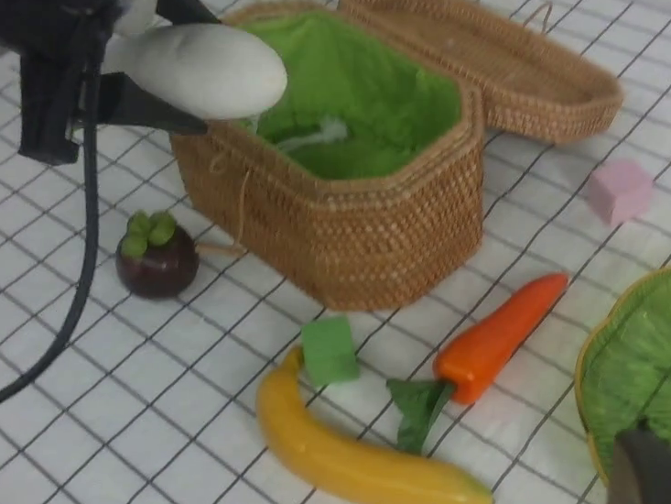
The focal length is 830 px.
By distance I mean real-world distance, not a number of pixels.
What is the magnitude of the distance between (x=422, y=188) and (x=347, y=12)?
243mm

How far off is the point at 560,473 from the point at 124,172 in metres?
0.489

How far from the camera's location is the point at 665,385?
0.561 meters

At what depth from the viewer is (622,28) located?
2.783 ft

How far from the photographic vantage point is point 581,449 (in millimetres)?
537

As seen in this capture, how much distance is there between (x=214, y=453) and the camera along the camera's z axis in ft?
1.890

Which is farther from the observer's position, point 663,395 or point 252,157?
point 252,157

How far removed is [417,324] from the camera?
62.7 centimetres

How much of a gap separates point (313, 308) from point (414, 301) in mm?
79

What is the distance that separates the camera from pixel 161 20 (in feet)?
2.728

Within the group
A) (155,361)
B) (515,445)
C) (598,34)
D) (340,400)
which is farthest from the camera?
(598,34)

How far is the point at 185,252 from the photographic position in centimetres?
65.6

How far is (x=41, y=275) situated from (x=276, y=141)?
23.5cm

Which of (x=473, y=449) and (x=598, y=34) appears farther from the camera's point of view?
(x=598, y=34)

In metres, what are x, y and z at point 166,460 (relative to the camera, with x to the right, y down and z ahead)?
(-0.117, 0.145, 0.576)

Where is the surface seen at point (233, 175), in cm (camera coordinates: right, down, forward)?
(-7.7, -5.8, 63.4)

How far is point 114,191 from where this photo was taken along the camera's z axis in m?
0.781

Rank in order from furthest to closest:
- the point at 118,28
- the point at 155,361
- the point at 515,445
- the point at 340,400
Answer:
the point at 155,361 → the point at 340,400 → the point at 515,445 → the point at 118,28

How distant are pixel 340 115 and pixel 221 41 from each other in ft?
1.071

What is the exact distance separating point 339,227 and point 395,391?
4.77 inches

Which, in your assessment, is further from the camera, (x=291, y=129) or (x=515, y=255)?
(x=291, y=129)

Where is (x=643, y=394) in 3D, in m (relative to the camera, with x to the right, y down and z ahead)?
(0.211, 0.098, 0.559)

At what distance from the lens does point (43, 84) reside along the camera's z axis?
0.403 m
